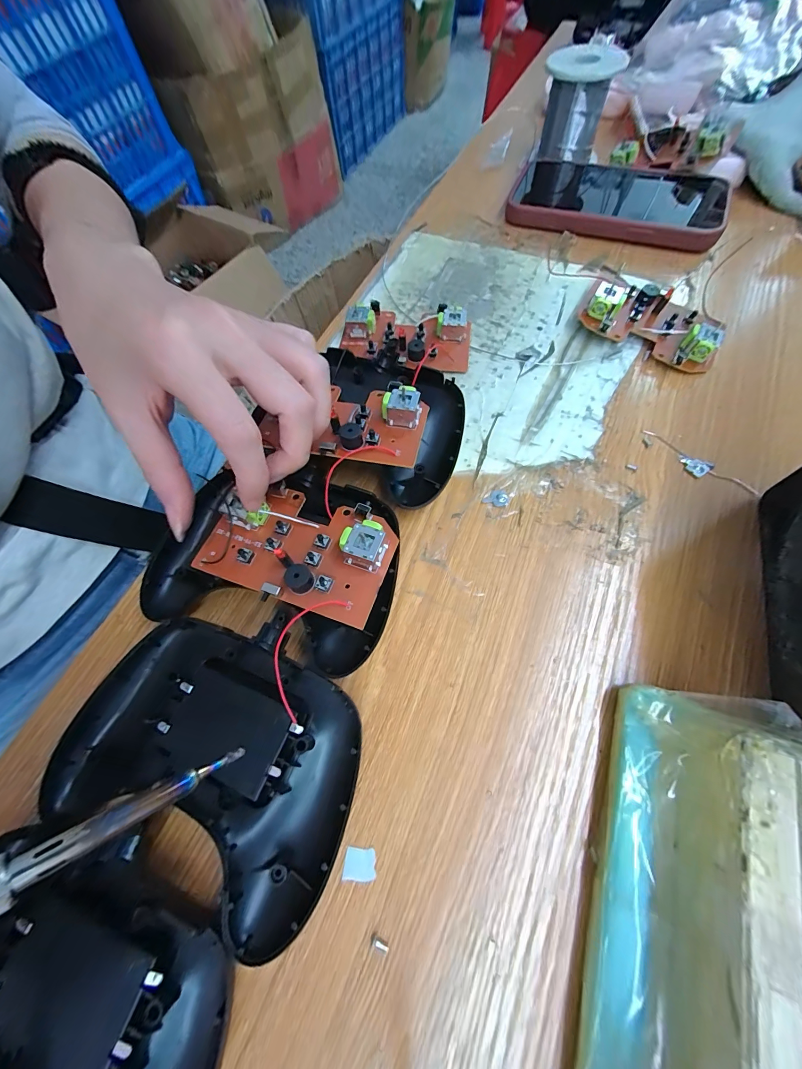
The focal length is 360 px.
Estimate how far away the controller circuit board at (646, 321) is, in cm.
23.8
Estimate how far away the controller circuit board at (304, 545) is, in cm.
17.5
